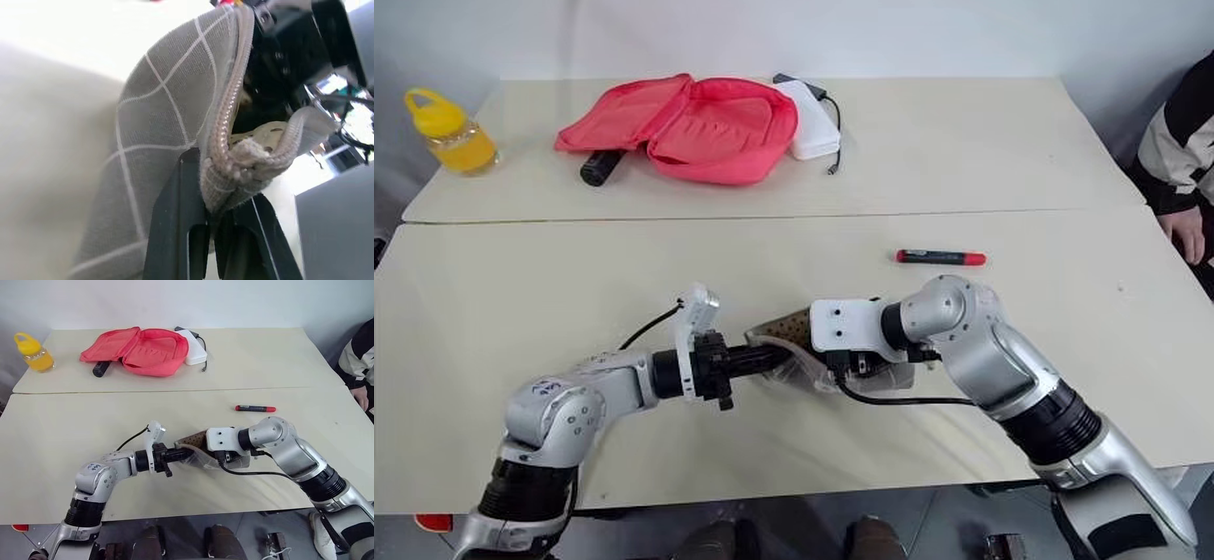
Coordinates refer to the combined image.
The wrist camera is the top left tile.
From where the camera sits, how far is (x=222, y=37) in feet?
0.326

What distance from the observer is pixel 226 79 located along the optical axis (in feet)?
0.248

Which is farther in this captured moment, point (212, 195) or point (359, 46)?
point (359, 46)

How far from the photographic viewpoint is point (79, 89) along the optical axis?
0.177 meters

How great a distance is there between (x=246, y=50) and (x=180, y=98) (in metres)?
0.043

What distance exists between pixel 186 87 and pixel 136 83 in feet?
0.127

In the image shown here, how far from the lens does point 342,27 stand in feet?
0.426

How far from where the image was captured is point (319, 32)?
0.137m

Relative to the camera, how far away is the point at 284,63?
0.145 metres

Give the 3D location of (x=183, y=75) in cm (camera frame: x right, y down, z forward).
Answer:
(-0.2, -3.3, 11.6)

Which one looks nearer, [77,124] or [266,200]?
[266,200]

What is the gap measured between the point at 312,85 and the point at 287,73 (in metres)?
0.022

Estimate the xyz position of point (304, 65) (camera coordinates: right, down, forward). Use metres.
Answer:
(0.074, -0.048, 0.144)

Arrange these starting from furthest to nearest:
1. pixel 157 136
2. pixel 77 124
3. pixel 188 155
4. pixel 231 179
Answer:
1. pixel 77 124
2. pixel 157 136
3. pixel 188 155
4. pixel 231 179

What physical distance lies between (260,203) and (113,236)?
0.057 metres

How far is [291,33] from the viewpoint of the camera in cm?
13.9

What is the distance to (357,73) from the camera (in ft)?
0.439

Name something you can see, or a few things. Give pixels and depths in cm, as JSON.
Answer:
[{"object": "grey plaid pouch", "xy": [163, 134], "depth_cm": 11.3}]
